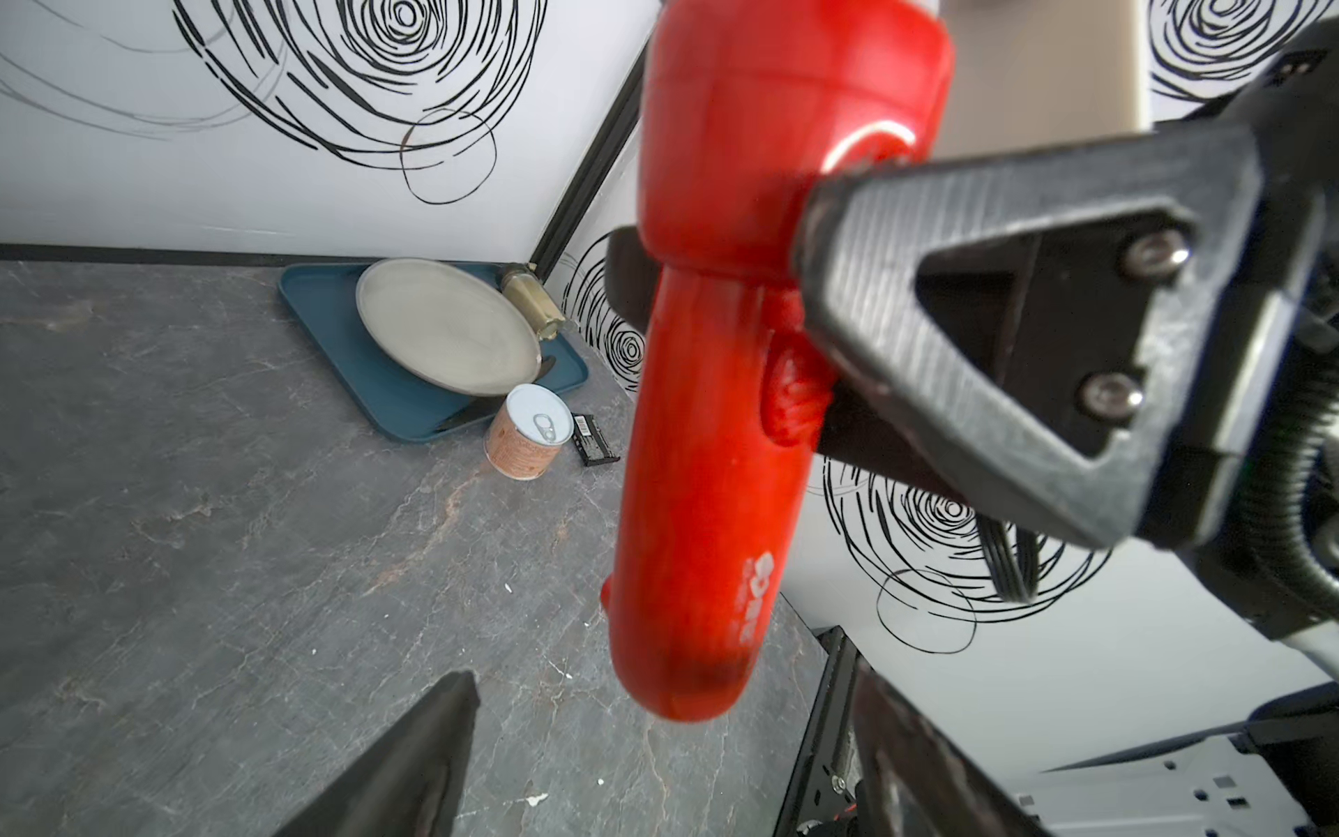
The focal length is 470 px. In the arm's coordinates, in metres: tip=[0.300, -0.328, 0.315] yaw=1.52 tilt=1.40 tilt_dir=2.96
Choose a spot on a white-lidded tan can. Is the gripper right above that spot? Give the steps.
White-lidded tan can: at (532, 423)
Going straight down, the gripper lands at: (665, 687)
Error right in the picture ≈ 0.009 m, ignoring height (the point only appears left of the landing spot because of the viewpoint)
Error up in the picture ≈ 0.328 m
Picture right, in the arm's axes = (cos(yaw), sin(yaw)) = (cos(1.52), sin(1.52)) = (0.051, 0.999)
Picture up, in the arm's axes = (-sin(yaw), cos(yaw)) = (-0.999, 0.051)
Move = error right * picture right + error up * picture up = 0.009 * (0.051, 0.999) + 0.328 * (-0.999, 0.051) = (-0.327, 0.026) m
New position = tip + move = (0.300, -0.328) + (-0.327, 0.026) = (-0.027, -0.302) m
Length of the move = sqrt((-0.327)^2 + 0.026^2) = 0.328 m
Lined up (within 0.02 m)? 0.328 >= 0.02, so no
